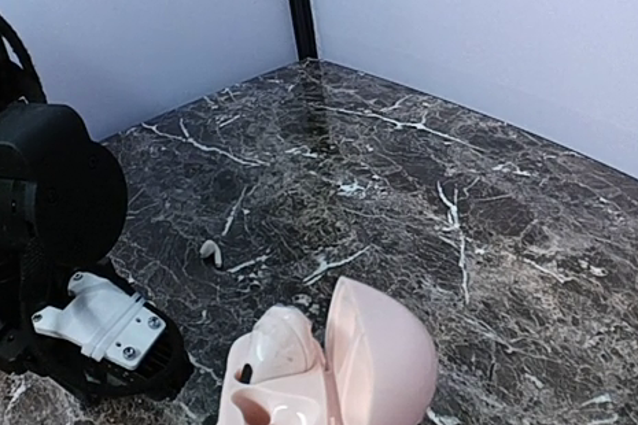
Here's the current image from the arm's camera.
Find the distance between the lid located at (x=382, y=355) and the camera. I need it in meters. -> About 0.072 m.
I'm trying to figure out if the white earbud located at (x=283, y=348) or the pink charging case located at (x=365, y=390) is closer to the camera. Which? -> The pink charging case.
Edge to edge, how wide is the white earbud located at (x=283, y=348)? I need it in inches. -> About 0.5 in.
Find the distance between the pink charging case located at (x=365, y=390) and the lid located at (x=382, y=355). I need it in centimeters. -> About 0.7 cm.
